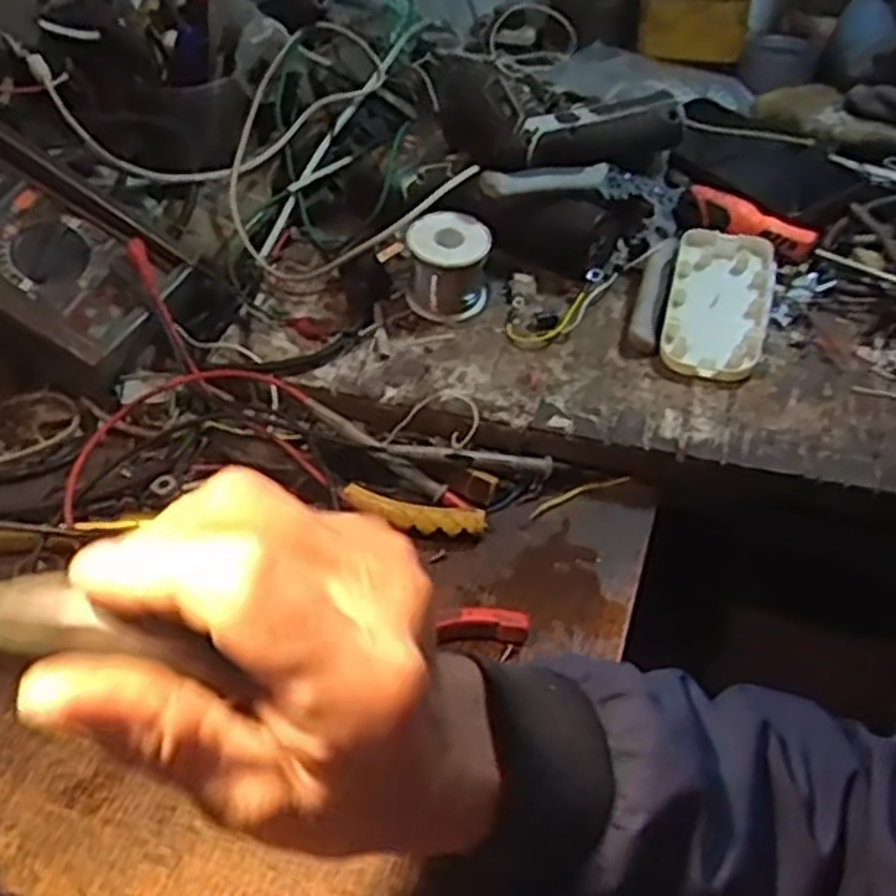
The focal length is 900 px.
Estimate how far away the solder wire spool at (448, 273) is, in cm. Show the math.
Endpoints: (446, 211), (446, 322)
Real span ≈ 7.3 cm
Span in the image = 322 − 211 = 111 px
Distance from the camera = focal length × real span / span in the image = 900 × 7.3 / 111 = 59.2 cm
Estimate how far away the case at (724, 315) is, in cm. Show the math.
Endpoints: (733, 235), (703, 380)
Real span ≈ 9.5 cm
Span in the image = √((733 − 703)² + (380 − 235)²) = 148 px
Distance from the camera = focal length × real span / span in the image = 900 × 9.5 / 148 = 57.8 cm
